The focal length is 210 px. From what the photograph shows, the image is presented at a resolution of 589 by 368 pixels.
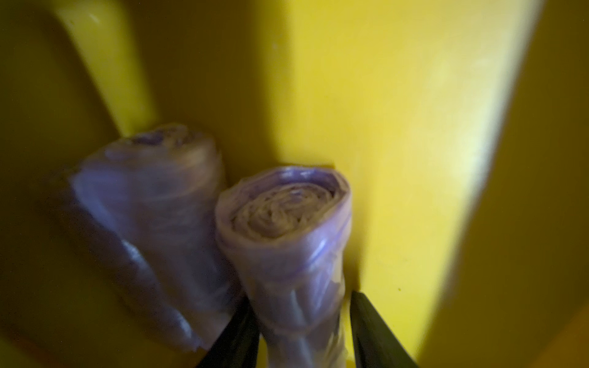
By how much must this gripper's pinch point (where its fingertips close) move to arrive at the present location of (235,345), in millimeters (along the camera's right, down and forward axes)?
(-22, -2, -28)

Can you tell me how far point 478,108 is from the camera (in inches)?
2.02

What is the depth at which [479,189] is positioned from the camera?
6.2 cm

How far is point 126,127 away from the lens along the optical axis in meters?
0.082

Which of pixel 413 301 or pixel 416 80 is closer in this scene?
pixel 416 80

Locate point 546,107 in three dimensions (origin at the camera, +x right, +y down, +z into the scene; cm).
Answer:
(5.7, -1.7, 4.8)

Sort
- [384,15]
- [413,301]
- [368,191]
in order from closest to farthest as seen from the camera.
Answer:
1. [384,15]
2. [368,191]
3. [413,301]

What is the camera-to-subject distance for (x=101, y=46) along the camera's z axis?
2.80 inches

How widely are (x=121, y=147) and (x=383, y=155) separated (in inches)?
3.13

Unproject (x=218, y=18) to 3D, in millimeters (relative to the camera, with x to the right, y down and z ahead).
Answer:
(-23, -43, 57)

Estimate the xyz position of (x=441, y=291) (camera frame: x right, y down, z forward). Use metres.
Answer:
(0.058, 0.041, 0.085)

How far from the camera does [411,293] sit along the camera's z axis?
0.090 m

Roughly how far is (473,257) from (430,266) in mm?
14

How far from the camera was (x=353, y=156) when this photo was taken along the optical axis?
2.57 inches

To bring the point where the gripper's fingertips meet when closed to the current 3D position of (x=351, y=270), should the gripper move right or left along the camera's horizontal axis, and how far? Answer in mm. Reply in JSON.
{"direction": "right", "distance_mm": 22}

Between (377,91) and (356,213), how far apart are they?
39 millimetres

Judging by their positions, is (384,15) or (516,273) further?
(516,273)

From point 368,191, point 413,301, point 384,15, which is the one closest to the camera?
point 384,15

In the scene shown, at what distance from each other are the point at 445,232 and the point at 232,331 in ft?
0.261

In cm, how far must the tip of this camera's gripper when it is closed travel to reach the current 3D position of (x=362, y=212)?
5.1

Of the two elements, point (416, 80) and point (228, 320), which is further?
point (228, 320)

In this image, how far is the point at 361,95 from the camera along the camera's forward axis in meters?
0.056

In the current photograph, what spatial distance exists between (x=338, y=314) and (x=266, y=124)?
0.068 meters

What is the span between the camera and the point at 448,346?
0.331 feet

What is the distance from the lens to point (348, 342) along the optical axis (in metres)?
0.096
